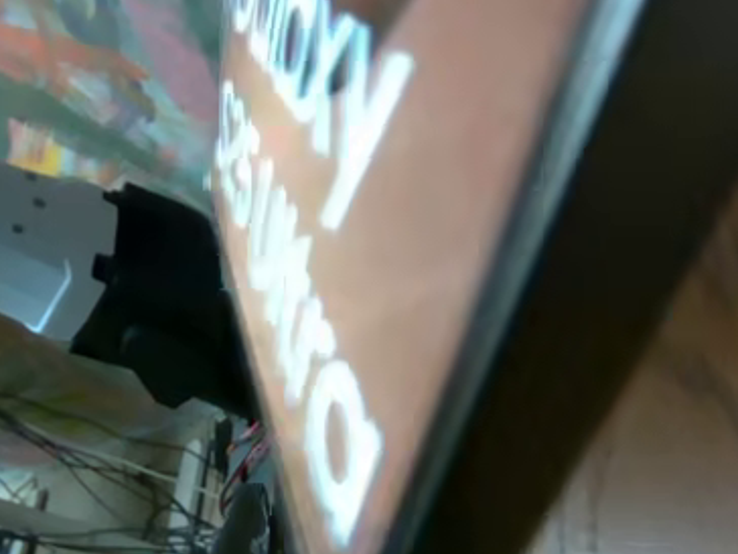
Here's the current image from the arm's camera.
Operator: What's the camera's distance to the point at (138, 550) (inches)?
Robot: The distance between the lens and the point at (138, 550) is 64.2 in.
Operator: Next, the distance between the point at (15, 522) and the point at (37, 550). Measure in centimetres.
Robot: The distance of the point at (15, 522) from the point at (37, 550) is about 82.9 cm.
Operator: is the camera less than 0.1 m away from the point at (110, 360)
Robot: No
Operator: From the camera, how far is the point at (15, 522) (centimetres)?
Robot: Measured from the camera, the point at (15, 522) is 134.3 cm away.
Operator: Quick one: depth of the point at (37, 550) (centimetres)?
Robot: The depth of the point at (37, 550) is 201.8 cm.
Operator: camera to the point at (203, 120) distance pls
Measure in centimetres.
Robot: Seen from the camera, the point at (203, 120) lies at a depth of 97.7 cm.
